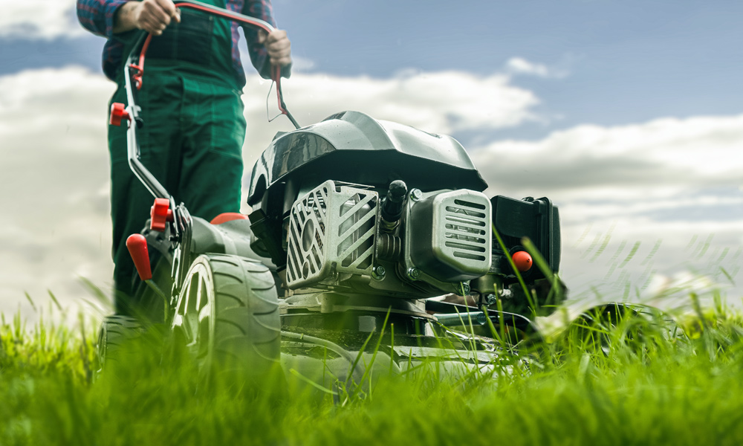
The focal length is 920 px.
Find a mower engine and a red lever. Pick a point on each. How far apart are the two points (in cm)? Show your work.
Mower engine: at (388, 239), depth ≈ 138.4 cm
Red lever: at (140, 255), depth ≈ 150.5 cm
Difference across the image ≈ 40.7 cm
Depth difference = 150.5 − 138.4 = 12.1 cm
Distance = √(difference across the image² + depth difference²) = √(40.7² + 12.1²) = 42.5 cm
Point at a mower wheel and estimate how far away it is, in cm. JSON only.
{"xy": [229, 315], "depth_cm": 115.9}
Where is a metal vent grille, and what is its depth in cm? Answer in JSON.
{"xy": [328, 241], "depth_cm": 132.1}
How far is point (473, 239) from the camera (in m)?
1.362
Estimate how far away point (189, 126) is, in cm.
203.7
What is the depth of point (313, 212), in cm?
136.2
